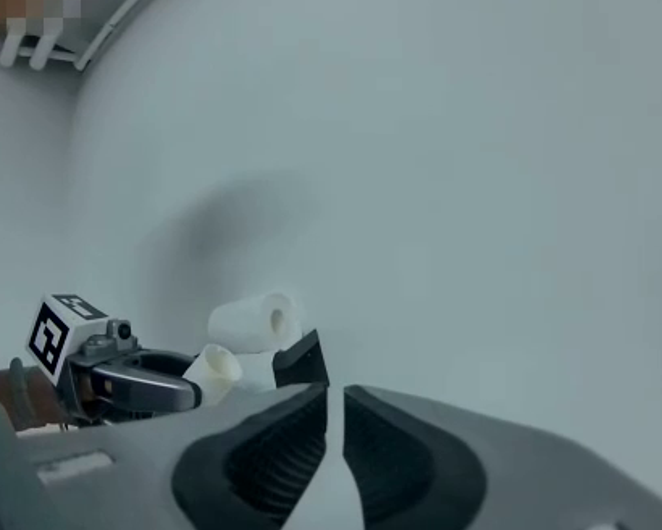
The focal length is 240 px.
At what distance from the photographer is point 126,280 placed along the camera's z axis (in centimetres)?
55.8

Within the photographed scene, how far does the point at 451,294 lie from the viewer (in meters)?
0.33

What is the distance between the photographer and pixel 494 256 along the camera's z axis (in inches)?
12.13

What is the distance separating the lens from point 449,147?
1.059 feet

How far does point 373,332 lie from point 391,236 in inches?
5.75

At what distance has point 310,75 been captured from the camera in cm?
38.9

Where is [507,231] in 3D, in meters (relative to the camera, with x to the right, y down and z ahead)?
(0.251, -0.047, 0.302)

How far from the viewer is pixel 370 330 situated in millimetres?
362

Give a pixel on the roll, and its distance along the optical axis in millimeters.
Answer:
(251, 322), 334 millimeters

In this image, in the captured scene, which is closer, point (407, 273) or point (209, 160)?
point (407, 273)

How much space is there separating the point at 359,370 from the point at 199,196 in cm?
45.6

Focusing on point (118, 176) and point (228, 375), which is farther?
point (118, 176)

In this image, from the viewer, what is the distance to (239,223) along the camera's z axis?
43.0 centimetres

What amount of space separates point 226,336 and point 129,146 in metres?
0.70

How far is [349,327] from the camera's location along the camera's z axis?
37.1 centimetres

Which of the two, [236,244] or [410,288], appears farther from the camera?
[236,244]

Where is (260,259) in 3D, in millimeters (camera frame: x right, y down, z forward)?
(-123, -10, 417)

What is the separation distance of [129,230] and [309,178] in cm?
54.3
